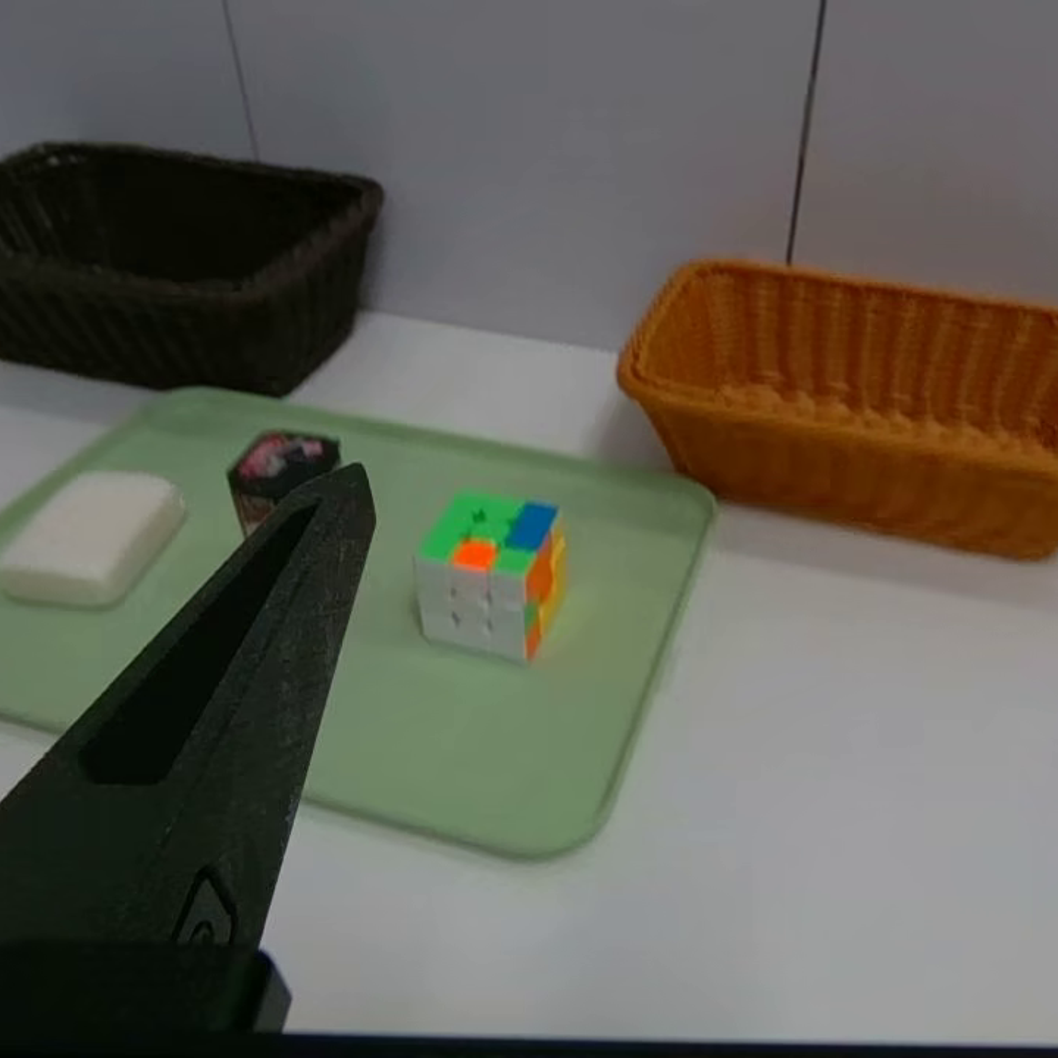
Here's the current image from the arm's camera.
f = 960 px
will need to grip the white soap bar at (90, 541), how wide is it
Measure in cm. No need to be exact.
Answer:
9 cm
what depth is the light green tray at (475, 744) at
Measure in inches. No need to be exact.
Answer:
17 in
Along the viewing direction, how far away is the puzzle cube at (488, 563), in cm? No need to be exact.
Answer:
43 cm
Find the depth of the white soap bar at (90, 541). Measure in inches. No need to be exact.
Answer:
19 in
